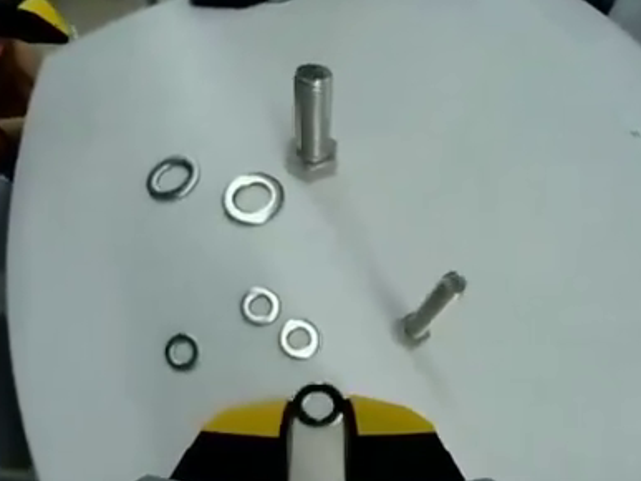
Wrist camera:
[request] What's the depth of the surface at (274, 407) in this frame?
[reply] I'd estimate 100 millimeters.
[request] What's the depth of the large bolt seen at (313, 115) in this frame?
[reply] I'd estimate 174 millimeters.
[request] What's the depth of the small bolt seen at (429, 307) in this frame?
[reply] I'd estimate 130 millimeters.
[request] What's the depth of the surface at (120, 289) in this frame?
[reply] I'd estimate 172 millimeters.
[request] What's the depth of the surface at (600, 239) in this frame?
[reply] I'd estimate 196 millimeters.
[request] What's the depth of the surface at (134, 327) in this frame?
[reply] I'd estimate 162 millimeters.
